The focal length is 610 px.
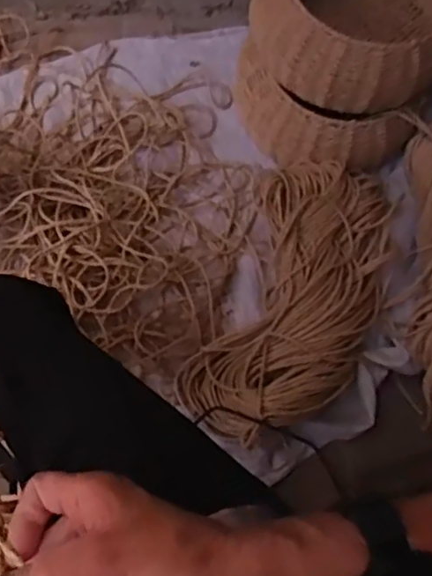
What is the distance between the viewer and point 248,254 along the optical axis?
3.293 feet

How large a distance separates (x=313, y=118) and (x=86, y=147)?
0.377 metres

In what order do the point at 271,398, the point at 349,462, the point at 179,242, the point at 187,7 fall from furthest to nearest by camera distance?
1. the point at 187,7
2. the point at 179,242
3. the point at 349,462
4. the point at 271,398

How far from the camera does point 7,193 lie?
922 millimetres

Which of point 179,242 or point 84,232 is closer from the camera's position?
point 84,232

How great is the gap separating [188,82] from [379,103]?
36.3 centimetres

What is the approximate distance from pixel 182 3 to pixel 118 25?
0.131 meters

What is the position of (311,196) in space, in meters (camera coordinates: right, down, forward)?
(0.150, -0.148, 1.014)

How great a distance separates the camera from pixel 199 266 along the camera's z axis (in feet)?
3.130

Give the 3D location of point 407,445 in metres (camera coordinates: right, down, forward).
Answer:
(0.276, 0.231, 0.925)

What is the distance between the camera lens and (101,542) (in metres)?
0.284

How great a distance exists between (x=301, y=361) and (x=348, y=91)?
0.408m

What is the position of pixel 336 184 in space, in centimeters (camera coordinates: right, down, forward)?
(19.0, -16.8, 102.3)

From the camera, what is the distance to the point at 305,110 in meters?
1.005

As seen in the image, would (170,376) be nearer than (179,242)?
Yes

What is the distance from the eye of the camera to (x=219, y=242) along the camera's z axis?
1.013 meters

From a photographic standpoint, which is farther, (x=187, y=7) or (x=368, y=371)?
(x=187, y=7)

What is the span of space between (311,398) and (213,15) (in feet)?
2.648

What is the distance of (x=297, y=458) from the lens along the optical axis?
85.2 cm

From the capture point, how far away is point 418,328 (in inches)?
36.13

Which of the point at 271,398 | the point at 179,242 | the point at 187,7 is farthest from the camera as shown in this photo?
the point at 187,7

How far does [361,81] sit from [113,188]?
41.1 centimetres

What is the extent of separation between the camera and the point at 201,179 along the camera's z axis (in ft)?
3.471
